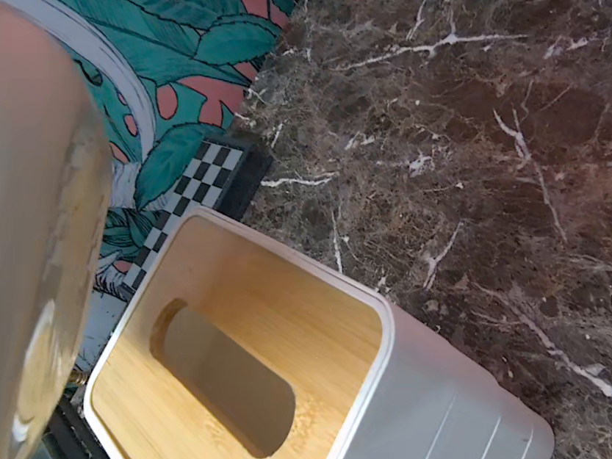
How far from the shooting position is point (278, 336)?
0.22m

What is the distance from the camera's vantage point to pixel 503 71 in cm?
51.1

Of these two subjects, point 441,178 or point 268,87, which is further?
point 268,87

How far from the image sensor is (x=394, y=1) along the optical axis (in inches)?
27.28

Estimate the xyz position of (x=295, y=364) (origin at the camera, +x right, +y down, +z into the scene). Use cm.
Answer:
(-0.3, 5.2, 20.4)

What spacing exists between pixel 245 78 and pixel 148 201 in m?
0.26

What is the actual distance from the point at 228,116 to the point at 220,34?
0.12 m

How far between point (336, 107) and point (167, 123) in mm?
297

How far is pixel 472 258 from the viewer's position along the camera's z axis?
440mm

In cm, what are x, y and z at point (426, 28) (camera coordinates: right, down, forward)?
(15.5, -23.5, 62.5)

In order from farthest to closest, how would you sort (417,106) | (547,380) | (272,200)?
(272,200), (417,106), (547,380)

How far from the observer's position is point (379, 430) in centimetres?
18.1

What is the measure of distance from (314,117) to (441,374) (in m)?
0.54

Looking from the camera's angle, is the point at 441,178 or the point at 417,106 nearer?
the point at 441,178

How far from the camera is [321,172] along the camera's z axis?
0.64 meters

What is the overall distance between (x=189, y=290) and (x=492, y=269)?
0.887ft

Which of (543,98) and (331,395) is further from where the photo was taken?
(543,98)

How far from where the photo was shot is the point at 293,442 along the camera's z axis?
0.19m

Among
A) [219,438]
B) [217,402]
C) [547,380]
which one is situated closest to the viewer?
[219,438]

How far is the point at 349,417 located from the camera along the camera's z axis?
0.17 m

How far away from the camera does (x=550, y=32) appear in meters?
0.49

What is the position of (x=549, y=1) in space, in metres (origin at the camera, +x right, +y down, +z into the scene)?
(0.263, -0.230, 0.511)

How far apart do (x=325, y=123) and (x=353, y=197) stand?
0.456 feet
